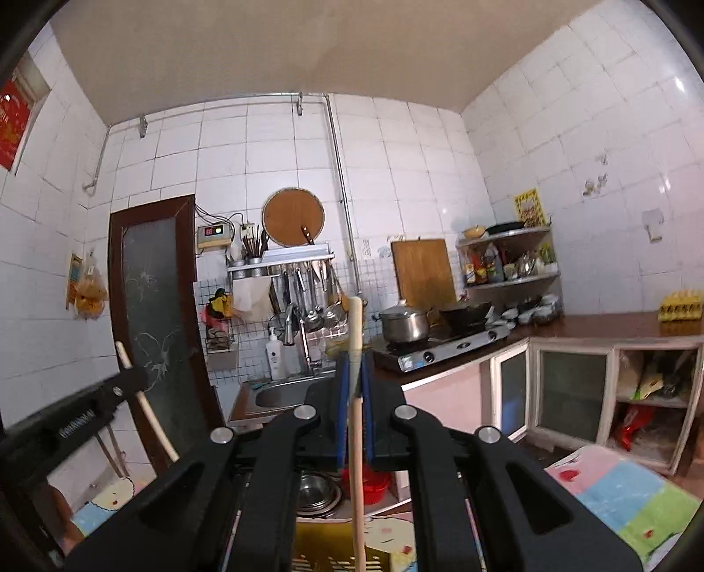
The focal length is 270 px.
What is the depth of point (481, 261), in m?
1.805
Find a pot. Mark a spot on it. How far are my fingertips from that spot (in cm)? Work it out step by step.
Where the fingertips would meet: pixel (355, 363), depth ~ 12.9 cm
Pot: pixel (404, 324), depth ~ 126.2 cm
Forward = object depth - fingertip depth = 126.2 - 12.9 = 113.3 cm
Right of the fingertips ~ 24.3 cm
Down from the fingertips ~ 13.3 cm
Total distance = sqrt(forward**2 + right**2 + down**2) = sqrt(113.3**2 + 24.3**2 + 13.3**2) = 116.6 cm
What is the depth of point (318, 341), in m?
1.474
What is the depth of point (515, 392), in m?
1.238
